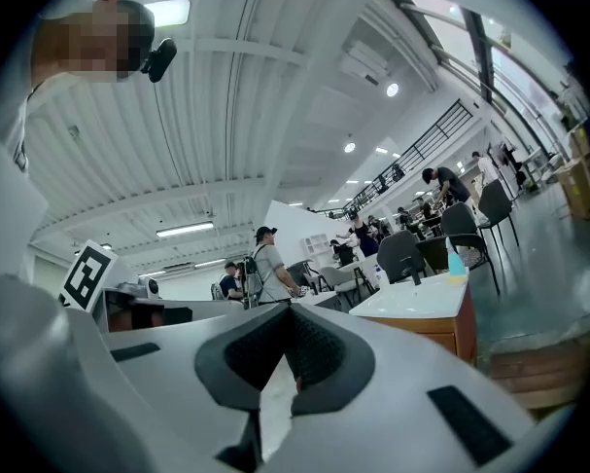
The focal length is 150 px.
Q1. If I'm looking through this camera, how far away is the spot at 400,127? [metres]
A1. 4.20

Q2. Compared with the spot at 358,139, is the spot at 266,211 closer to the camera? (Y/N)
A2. Y

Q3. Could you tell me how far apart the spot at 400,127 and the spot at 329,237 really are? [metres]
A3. 5.25

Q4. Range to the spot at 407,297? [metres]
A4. 0.68

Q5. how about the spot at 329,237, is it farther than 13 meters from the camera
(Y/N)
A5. N

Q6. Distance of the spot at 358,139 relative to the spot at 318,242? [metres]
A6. 4.94

